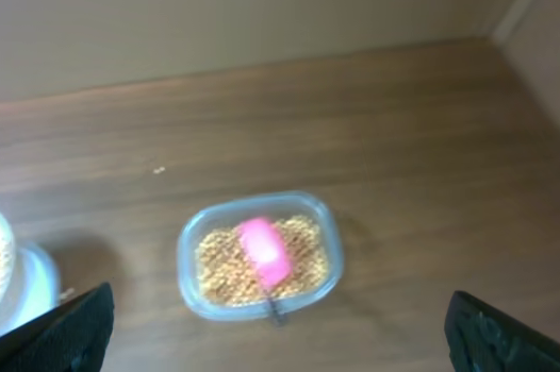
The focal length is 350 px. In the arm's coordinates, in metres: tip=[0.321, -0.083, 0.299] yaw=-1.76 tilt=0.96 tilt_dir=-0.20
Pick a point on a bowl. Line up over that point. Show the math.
Bowl: pixel (276, 206)
Spot straight below the gripper: (276, 362)
Error right in the picture ≈ -0.002 m
Error up in the picture ≈ 0.151 m
Picture right, in the arm's axes = (cos(yaw), sin(yaw)) = (cos(-1.76), sin(-1.76)) = (-0.188, -0.982)
Picture up, in the arm's axes = (-sin(yaw), cos(yaw)) = (0.982, -0.188)
Move = error right × picture right + error up × picture up = -0.002 × (-0.188, -0.982) + 0.151 × (0.982, -0.188) = (0.149, -0.026) m
Target = tip + move = (0.321, -0.083) + (0.149, -0.026) = (0.470, -0.109) m
Distance to move = √(0.149² + (-0.026)²) = 0.151 m
Already lined up (within 0.02 m)? 0.151 ≥ 0.02, so no
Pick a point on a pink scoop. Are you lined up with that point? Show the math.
Pink scoop: pixel (261, 240)
Spot straight below the gripper: (276, 362)
Error right in the picture ≈ -0.016 m
Error up in the picture ≈ 0.102 m
Picture right, in the arm's axes = (cos(yaw), sin(yaw)) = (cos(-1.76), sin(-1.76)) = (-0.188, -0.982)
Picture up, in the arm's axes = (-sin(yaw), cos(yaw)) = (0.982, -0.188)
Move = error right × picture right + error up × picture up = -0.016 × (-0.188, -0.982) + 0.102 × (0.982, -0.188) = (0.103, -0.003) m
Target = tip + move = (0.321, -0.083) + (0.103, -0.003) = (0.424, -0.086) m
Distance to move = √(0.103² + (-0.003)²) = 0.103 m
Lined up (within 0.02 m)? 0.103 ≥ 0.02, so no
